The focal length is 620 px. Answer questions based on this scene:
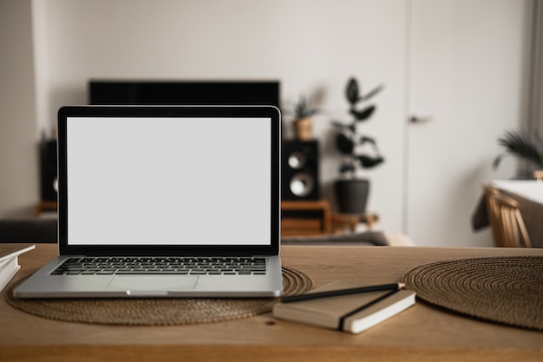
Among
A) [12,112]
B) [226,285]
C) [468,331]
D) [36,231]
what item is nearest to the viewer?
[468,331]

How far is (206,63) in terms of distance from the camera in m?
4.67

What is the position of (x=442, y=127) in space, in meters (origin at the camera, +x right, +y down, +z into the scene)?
(1.31, -0.41, 4.74)

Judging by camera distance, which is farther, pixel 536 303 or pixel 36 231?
pixel 36 231

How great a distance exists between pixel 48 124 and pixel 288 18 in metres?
1.97

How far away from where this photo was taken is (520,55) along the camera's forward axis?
4711mm

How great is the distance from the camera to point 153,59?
466 centimetres

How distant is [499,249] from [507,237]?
1.72 m

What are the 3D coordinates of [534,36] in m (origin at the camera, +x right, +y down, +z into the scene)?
(1.98, -1.09, 4.69)

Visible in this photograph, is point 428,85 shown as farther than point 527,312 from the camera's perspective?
Yes

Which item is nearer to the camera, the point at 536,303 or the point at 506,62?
the point at 536,303

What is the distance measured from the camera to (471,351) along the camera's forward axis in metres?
0.62

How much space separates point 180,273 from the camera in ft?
2.83

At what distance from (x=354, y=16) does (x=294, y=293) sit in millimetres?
4138

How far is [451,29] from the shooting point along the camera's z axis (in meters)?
4.70

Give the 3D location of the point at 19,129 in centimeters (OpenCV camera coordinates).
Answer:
(-183, -37, 453)

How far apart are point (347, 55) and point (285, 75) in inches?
19.1

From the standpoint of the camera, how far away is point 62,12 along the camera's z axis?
464 cm

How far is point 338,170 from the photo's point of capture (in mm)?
4730

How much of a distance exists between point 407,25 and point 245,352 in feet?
14.4

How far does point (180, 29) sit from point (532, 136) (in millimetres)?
2774

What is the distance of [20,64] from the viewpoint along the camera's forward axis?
14.8 feet

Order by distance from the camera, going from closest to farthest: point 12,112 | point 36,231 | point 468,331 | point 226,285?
point 468,331, point 226,285, point 36,231, point 12,112
